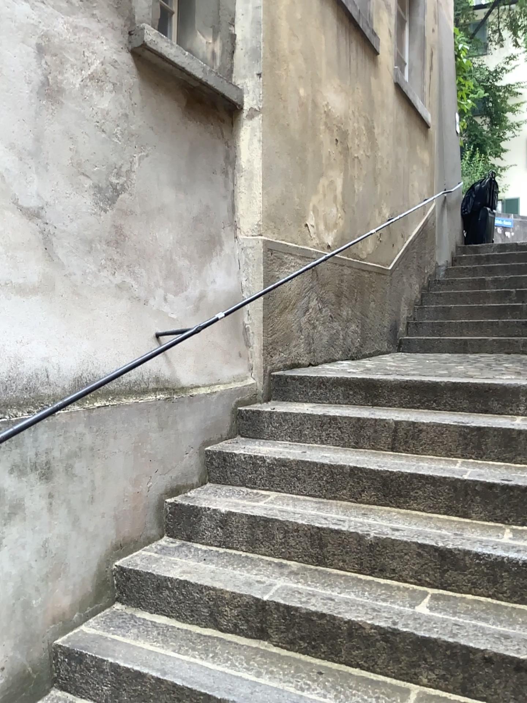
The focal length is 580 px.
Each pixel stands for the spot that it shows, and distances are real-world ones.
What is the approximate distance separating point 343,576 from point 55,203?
1.74 meters

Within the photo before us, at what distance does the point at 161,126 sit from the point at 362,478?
73.8 inches

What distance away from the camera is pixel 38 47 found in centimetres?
219

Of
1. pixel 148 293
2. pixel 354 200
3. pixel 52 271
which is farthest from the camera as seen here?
pixel 354 200

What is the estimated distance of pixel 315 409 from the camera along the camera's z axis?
288cm

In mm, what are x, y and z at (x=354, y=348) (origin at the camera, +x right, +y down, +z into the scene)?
(693, 37, 4410)

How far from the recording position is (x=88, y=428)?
2.15 meters

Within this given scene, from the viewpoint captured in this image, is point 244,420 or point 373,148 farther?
point 373,148

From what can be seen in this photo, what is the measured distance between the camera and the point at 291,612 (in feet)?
6.26

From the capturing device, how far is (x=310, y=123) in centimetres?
384

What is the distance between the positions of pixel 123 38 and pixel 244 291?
4.46 feet

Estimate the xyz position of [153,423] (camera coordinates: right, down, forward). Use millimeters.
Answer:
(-461, 335, 2473)

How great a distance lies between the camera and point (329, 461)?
252 cm

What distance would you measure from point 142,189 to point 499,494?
1971 mm

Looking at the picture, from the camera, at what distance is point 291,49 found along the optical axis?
363cm

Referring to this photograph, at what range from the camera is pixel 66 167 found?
227 centimetres

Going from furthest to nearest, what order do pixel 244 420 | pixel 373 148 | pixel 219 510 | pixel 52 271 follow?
pixel 373 148
pixel 244 420
pixel 219 510
pixel 52 271

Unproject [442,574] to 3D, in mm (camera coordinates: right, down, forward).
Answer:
(610, 782, 1982)

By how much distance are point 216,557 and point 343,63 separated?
12.1 ft

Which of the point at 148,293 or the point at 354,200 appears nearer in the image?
the point at 148,293

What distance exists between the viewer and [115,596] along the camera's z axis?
2219mm

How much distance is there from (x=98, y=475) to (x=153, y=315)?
762 millimetres
